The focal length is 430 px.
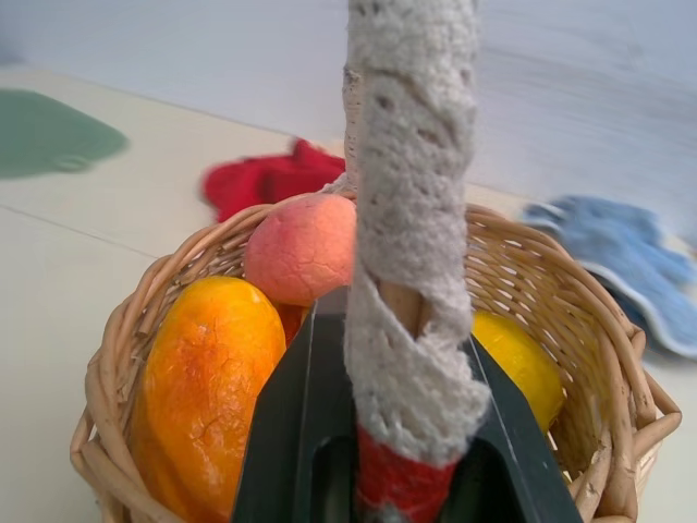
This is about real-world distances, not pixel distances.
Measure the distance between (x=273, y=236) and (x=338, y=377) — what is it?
0.136 meters

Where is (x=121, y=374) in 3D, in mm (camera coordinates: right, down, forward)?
(-74, 38, 143)

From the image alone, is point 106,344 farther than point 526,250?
No

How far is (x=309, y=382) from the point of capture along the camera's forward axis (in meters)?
0.065

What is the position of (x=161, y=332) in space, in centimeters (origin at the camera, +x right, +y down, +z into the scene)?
(-6.5, 2.6, 15.4)

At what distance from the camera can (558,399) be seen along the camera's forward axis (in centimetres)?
17.7

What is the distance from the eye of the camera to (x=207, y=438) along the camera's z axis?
13.8 cm

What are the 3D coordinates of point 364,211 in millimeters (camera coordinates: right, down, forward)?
(3, -7, 61)

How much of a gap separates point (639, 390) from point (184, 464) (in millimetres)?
162

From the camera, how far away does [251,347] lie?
15.8 cm

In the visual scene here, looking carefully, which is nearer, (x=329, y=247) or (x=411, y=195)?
(x=411, y=195)

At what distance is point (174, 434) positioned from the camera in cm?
14.1

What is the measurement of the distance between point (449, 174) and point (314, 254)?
0.133 metres

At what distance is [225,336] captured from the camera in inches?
6.25

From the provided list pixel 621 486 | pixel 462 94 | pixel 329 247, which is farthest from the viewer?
pixel 329 247

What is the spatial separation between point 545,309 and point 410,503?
166mm

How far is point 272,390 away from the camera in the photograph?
6.5 centimetres

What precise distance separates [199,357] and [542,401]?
13.8 centimetres

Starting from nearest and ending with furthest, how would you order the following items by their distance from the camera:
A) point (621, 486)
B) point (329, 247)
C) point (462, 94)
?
1. point (462, 94)
2. point (621, 486)
3. point (329, 247)

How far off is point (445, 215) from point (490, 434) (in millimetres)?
32

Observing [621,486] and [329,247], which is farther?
[329,247]

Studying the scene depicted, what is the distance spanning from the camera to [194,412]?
142mm

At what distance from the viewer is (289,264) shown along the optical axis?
0.188m
